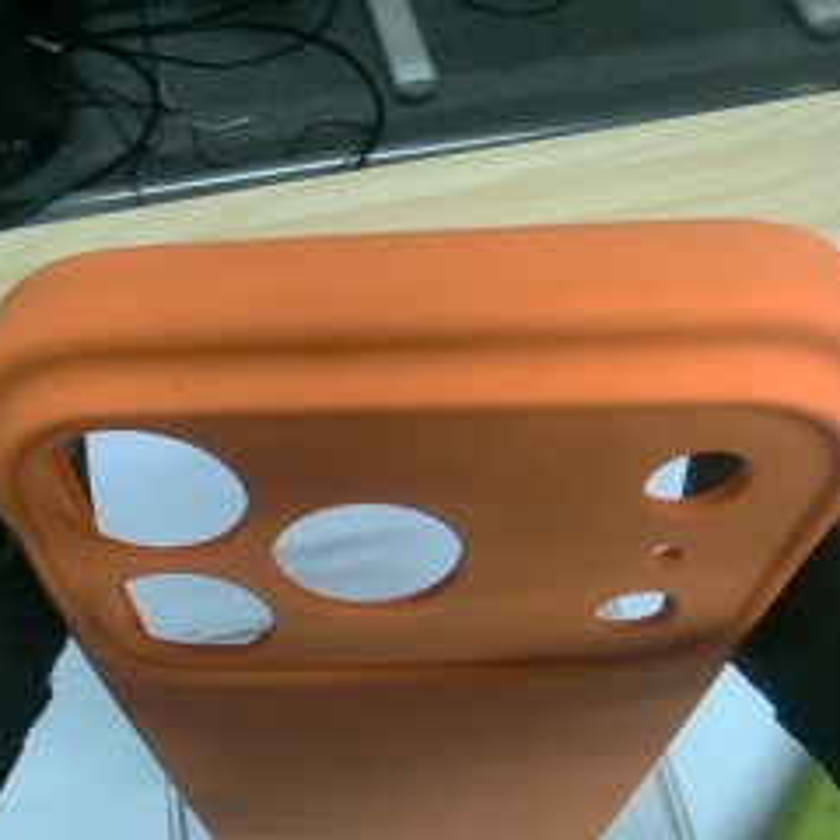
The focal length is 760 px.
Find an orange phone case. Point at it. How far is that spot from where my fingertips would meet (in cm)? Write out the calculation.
Where the fingertips would meet: pixel (387, 463), depth: about 11.2 cm
Orange phone case: pixel (470, 376), depth: about 5.2 cm
Ahead = object depth - fingertip depth = 5.2 - 11.2 = -6.0 cm
Right of the fingertips: about 0.0 cm
Down from the fingertips: about -1.0 cm
Distance = sqrt(ahead^2 + right^2 + down^2) = sqrt((-6.0)^2 + 0.0^2 + (-1.0)^2) = 6.1 cm
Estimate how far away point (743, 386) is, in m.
0.05
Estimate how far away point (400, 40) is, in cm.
132.2
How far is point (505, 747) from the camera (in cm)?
9.0
